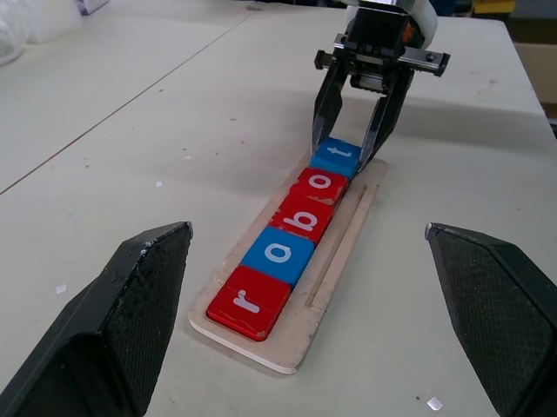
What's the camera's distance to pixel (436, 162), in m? 0.265 m
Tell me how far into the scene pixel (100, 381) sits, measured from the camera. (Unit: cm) 5.9 cm
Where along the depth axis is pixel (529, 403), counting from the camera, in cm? 6.1 cm
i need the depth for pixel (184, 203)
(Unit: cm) 22.9 cm
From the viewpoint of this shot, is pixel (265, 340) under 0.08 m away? no
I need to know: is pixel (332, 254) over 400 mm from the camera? no
